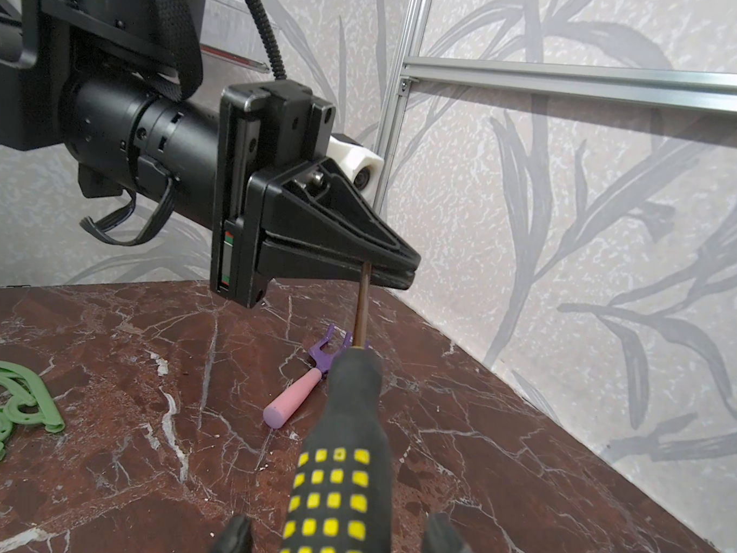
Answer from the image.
Wrist-cam up/down from the gripper's centerline toward the screwdriver located at (336, 488):
up
the screwdriver located at (336, 488) L-R distance from jaws:
0.2 cm right
